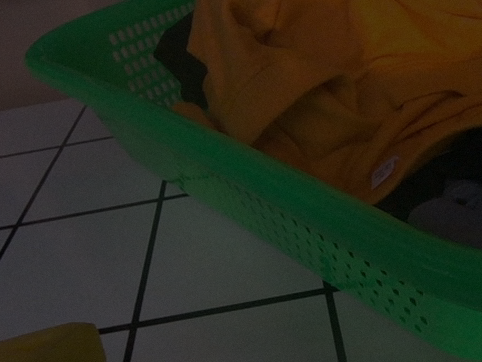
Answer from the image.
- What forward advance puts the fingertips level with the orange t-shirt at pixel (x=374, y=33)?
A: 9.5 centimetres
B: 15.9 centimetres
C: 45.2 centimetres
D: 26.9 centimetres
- B
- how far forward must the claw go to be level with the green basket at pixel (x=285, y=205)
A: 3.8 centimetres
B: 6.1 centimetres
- B
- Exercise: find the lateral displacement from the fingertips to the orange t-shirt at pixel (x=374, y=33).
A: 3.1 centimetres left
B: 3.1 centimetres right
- B
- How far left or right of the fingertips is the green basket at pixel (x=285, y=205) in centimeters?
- 0.9 centimetres left
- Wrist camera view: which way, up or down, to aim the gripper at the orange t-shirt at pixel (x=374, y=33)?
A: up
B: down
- A
